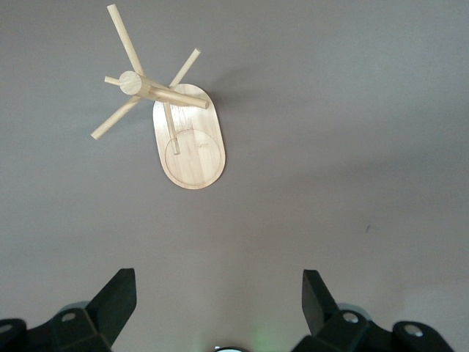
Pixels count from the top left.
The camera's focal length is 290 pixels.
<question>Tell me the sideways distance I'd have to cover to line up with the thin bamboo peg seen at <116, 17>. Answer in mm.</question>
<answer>left by 121</answer>
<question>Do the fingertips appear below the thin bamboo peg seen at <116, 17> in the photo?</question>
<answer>yes</answer>
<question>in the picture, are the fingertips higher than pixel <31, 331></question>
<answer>yes</answer>
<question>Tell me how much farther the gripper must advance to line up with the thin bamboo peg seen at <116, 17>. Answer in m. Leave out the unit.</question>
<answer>0.163</answer>
